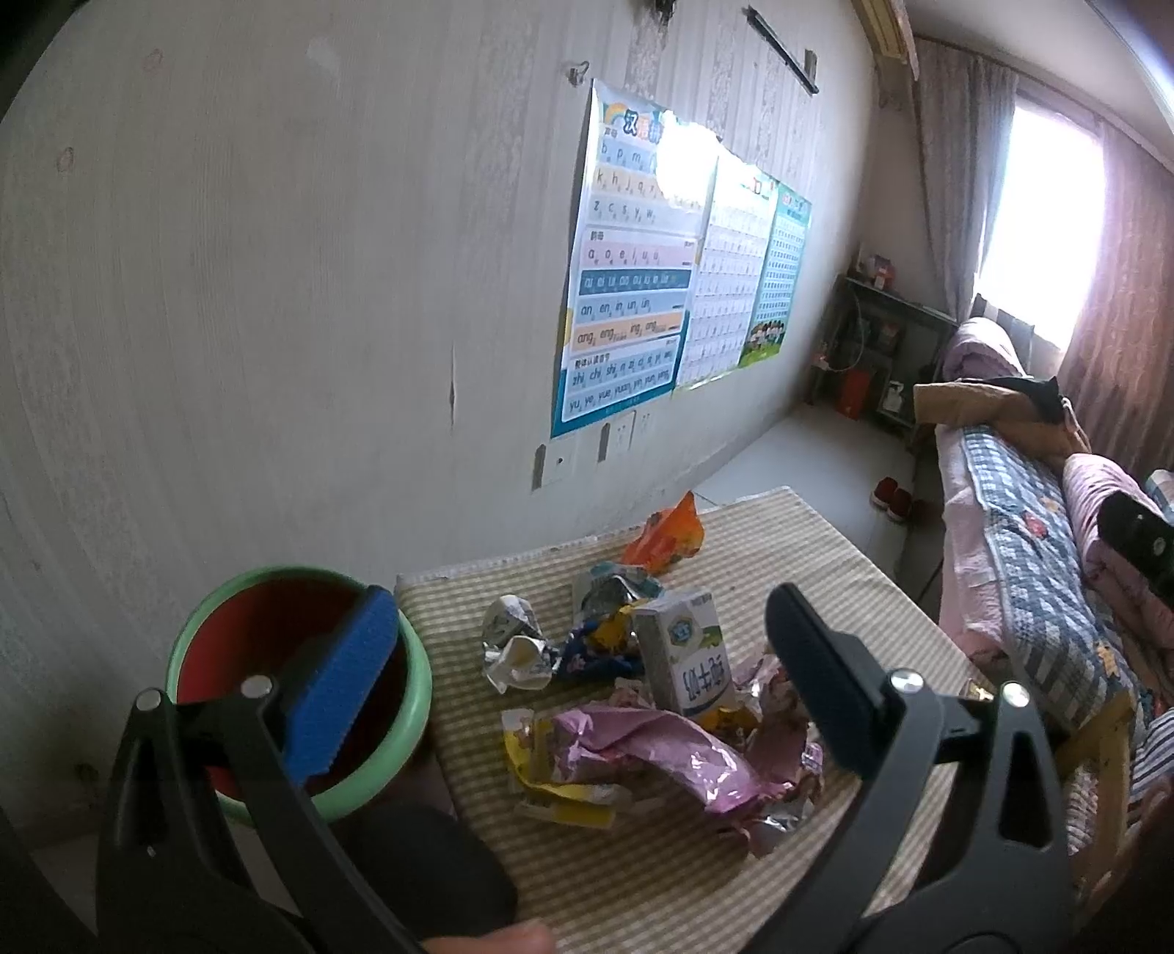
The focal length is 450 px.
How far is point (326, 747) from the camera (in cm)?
6.6
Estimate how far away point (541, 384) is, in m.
0.694
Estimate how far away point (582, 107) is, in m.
0.479
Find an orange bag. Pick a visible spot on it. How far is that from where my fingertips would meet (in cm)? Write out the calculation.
Where the fingertips would meet: at (583, 580), depth ≈ 13.1 cm
Orange bag: at (674, 534), depth ≈ 41.6 cm
Ahead = object depth - fingertip depth = 41.6 - 13.1 = 28.5 cm
Right of the fingertips ≈ 8.5 cm
Down from the fingertips ≈ 3.3 cm
Total distance = √(ahead² + right² + down²) = √(28.5² + 8.5² + 3.3²) = 29.9 cm
